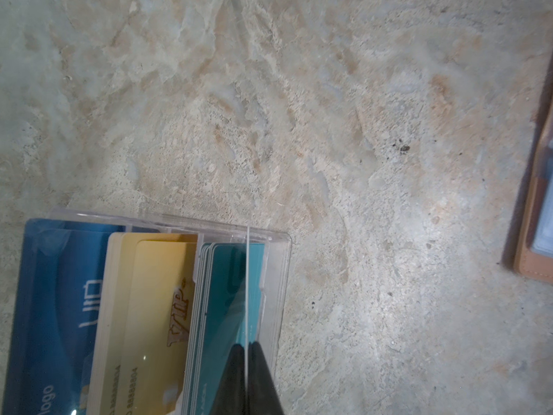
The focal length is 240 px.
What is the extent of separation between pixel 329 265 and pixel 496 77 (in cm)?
15.8

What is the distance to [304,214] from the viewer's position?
0.167m

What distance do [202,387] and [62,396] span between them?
2.50 inches

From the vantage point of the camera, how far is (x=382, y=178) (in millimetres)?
172

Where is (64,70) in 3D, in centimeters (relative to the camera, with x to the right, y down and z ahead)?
(-15.5, -9.5, 15.9)

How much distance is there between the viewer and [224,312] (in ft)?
0.384

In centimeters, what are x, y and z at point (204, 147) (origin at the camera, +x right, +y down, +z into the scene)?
(-5.2, -3.9, 16.3)

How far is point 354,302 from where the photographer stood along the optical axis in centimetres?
16.6

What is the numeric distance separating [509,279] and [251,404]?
0.193 meters

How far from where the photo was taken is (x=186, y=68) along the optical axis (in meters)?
0.165

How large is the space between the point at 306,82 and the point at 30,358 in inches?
8.06

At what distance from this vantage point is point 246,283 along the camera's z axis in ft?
0.424

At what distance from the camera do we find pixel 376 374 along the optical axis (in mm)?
165

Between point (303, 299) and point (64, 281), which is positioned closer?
point (64, 281)

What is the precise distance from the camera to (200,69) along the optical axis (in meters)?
0.166

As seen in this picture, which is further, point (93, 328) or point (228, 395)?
point (93, 328)

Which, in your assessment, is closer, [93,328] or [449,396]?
[93,328]
